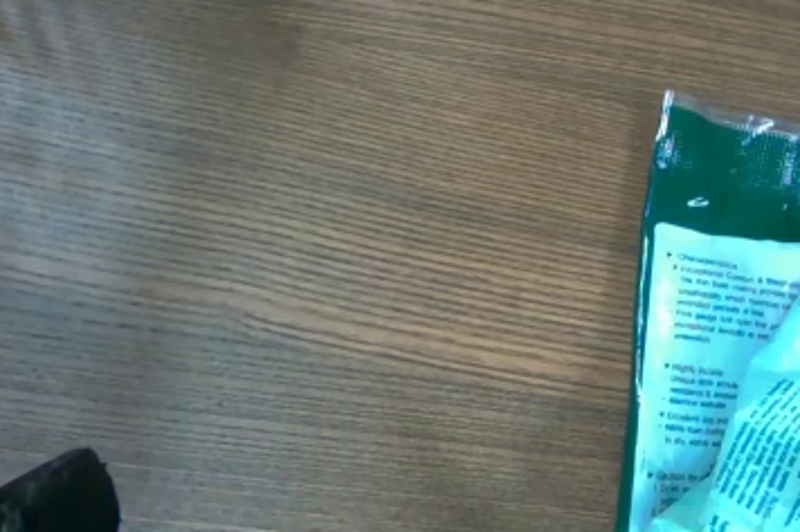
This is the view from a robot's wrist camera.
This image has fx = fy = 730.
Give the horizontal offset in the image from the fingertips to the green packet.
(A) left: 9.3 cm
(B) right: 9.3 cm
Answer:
(B) right: 9.3 cm
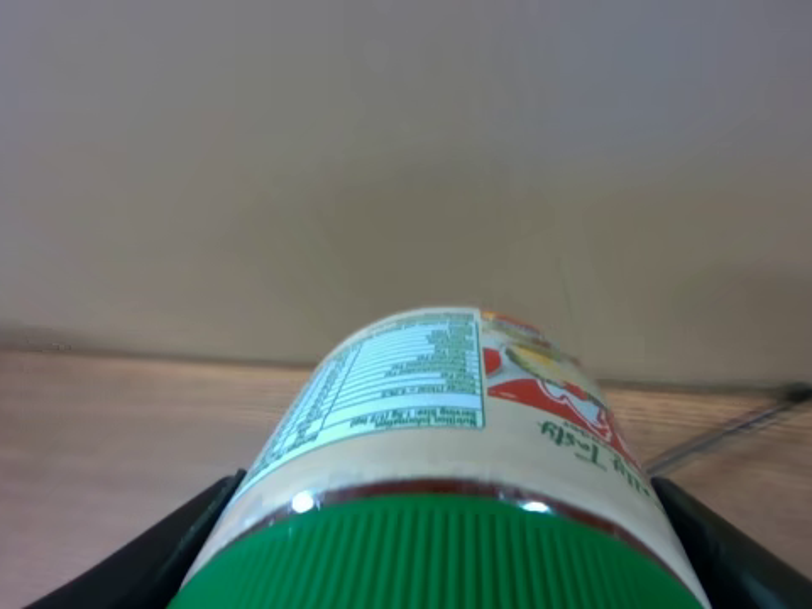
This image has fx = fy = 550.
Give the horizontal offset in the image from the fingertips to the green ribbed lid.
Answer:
left: 0.4 cm
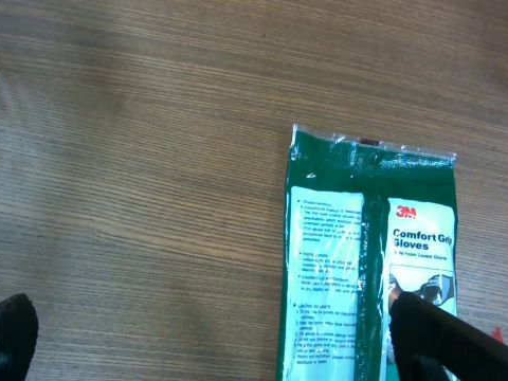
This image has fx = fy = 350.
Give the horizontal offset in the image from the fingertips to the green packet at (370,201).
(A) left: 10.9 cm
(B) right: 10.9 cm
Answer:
(B) right: 10.9 cm
